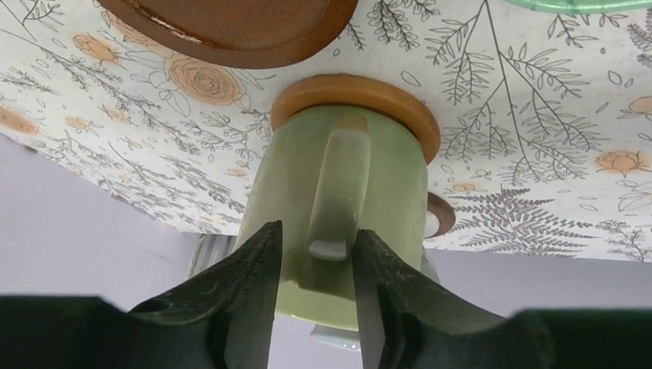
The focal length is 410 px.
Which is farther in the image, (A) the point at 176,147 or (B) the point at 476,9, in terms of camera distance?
(A) the point at 176,147

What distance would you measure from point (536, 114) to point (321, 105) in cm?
9.6

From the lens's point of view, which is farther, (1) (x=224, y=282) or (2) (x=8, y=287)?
(2) (x=8, y=287)

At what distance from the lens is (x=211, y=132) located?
0.259 m

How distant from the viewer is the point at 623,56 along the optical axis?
144mm

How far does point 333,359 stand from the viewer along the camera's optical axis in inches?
16.18

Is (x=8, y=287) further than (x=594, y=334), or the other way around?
(x=8, y=287)

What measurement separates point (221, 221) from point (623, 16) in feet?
1.241

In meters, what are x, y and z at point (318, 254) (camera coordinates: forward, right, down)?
(0.142, -0.003, 0.024)

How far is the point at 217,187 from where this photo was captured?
0.346m

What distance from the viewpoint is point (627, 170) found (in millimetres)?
204

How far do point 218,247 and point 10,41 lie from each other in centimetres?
35.3

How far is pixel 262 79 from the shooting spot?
0.200 m

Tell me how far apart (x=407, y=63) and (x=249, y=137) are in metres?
0.120

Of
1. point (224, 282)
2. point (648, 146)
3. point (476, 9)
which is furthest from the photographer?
point (648, 146)

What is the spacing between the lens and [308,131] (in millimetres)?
182

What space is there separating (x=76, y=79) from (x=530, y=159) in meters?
0.255

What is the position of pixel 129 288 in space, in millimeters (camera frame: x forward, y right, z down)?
(447, -215, 114)

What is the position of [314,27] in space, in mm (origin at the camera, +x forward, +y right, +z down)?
(147, -4, -56)

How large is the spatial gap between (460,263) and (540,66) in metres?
0.277

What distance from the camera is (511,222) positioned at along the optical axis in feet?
0.946

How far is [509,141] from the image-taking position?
20.4 centimetres

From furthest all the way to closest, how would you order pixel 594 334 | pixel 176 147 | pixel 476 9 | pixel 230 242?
pixel 230 242, pixel 176 147, pixel 476 9, pixel 594 334
